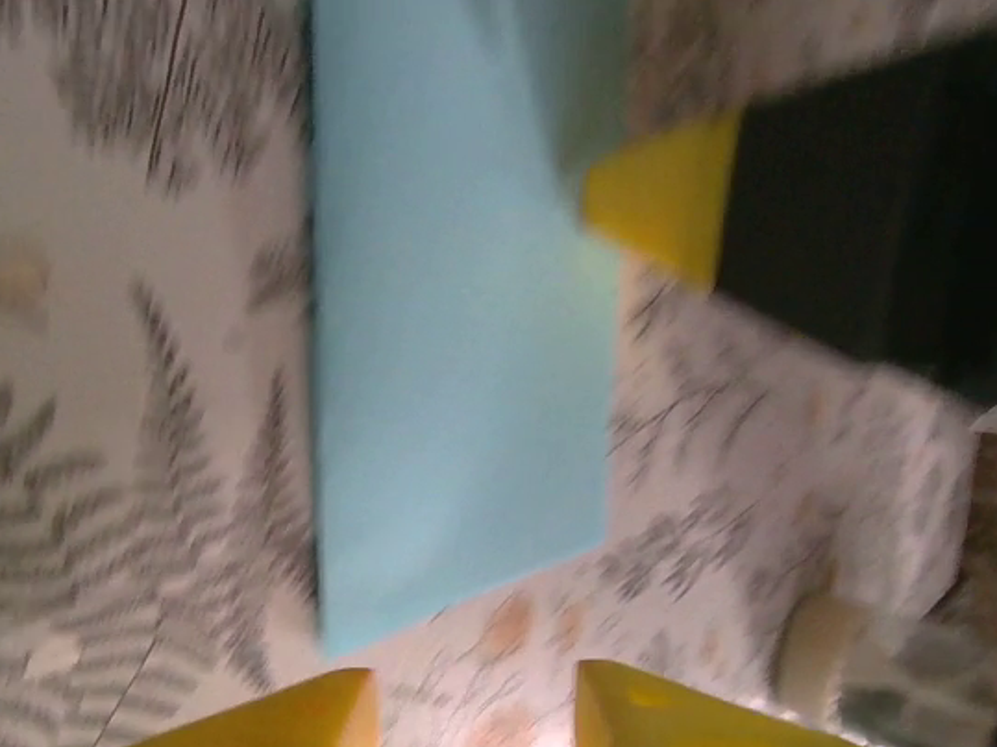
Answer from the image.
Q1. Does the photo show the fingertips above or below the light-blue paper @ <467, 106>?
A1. The fingertips appear below the light-blue paper @ <467, 106> in the photo.

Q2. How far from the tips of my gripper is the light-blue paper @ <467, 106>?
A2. About 0.115m straight-line.

